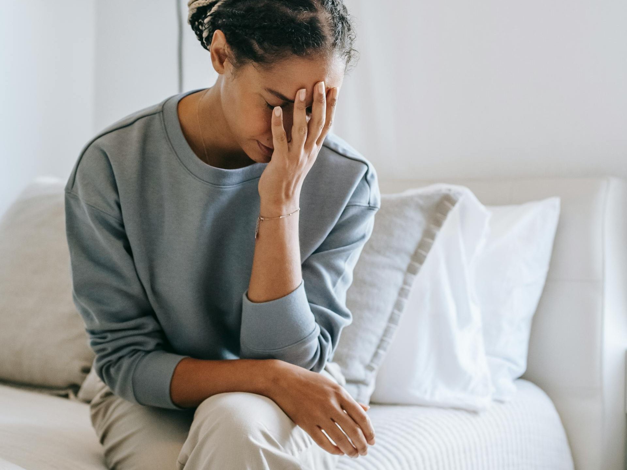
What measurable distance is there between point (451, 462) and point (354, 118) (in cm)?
113

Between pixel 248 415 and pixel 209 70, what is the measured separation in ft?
5.56

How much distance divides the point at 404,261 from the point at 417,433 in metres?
0.37

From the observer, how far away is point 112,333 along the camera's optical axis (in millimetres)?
1006

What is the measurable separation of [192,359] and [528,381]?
3.00 feet

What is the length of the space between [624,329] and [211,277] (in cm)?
99

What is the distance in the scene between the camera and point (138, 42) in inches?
96.6

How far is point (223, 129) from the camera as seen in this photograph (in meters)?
1.04

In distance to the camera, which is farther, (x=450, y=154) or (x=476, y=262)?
(x=450, y=154)

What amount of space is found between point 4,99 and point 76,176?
4.81ft

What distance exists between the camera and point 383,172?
1.87 metres

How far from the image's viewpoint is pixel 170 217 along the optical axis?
3.34 ft

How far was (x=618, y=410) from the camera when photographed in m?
1.41

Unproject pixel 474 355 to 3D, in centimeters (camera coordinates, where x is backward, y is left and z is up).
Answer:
(-133, -35, -26)

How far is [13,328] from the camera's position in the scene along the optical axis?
1517mm

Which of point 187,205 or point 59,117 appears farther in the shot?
point 59,117

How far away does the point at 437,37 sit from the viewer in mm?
1737

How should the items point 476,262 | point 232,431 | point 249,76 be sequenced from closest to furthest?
1. point 232,431
2. point 249,76
3. point 476,262

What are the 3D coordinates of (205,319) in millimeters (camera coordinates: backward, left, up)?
(-1031, 180, -141)

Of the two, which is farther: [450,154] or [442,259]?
[450,154]

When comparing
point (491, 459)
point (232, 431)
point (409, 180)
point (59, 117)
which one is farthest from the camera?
point (59, 117)

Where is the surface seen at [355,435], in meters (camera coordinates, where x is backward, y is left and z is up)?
(-0.82, -0.06, -0.27)

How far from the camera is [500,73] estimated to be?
5.40 feet
